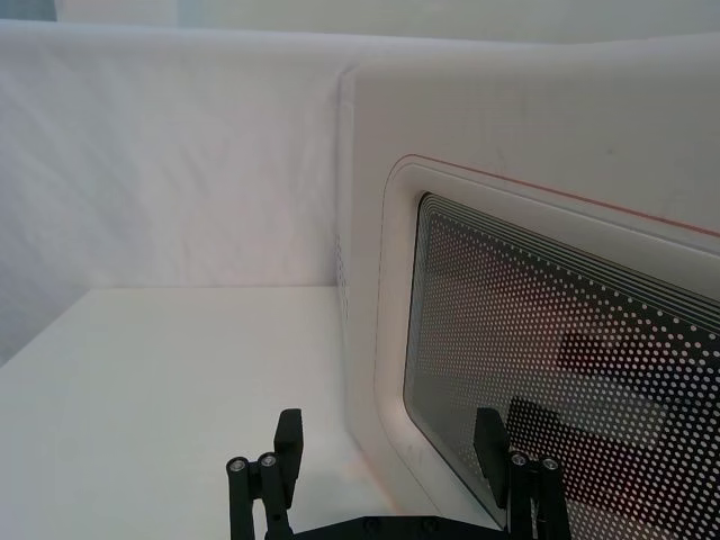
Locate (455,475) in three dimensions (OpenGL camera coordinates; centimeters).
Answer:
(4.5, -10.1, -21.9)

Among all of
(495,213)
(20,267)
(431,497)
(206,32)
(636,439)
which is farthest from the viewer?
(20,267)

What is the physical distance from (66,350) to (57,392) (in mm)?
68

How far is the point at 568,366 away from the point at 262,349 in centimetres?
33.2

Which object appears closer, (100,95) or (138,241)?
(100,95)

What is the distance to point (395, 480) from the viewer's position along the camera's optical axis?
0.26m

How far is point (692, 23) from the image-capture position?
2.022ft

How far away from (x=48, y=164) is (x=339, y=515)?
47.3cm

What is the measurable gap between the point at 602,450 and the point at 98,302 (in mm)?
528

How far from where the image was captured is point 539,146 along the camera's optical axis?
130 millimetres

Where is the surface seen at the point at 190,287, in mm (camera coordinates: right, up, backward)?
(-215, -21, -554)

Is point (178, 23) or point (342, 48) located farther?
point (178, 23)

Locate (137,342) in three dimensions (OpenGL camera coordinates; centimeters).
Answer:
(-22.1, -7.1, -43.4)

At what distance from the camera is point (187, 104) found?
47.5 cm

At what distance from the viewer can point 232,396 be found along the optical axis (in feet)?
1.20

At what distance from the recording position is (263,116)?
1.606ft

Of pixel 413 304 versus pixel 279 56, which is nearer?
pixel 413 304

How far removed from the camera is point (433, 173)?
0.588 ft

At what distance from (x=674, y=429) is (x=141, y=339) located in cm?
44.3

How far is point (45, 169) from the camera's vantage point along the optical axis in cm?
48.4

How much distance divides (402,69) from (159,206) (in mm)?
412

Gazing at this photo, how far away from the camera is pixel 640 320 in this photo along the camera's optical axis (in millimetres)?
123

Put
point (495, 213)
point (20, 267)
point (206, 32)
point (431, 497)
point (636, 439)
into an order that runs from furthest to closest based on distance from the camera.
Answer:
point (20, 267) > point (206, 32) > point (431, 497) > point (495, 213) > point (636, 439)
